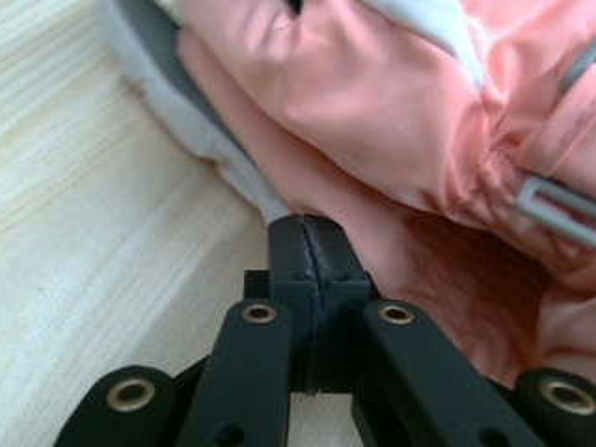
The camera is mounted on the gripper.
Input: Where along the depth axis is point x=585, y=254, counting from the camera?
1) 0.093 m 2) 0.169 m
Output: 1)
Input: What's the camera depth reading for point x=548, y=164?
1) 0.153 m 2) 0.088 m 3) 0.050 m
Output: 2)
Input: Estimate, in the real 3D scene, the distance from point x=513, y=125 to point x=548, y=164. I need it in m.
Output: 0.011 m.
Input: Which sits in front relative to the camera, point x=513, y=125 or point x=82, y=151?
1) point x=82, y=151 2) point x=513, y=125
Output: 2)
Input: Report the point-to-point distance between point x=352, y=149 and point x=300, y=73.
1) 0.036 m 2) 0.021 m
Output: 2)
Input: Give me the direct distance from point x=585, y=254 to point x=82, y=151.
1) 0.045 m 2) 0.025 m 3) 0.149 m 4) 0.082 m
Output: 3)
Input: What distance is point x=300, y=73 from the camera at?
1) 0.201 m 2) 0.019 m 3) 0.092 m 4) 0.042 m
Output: 3)
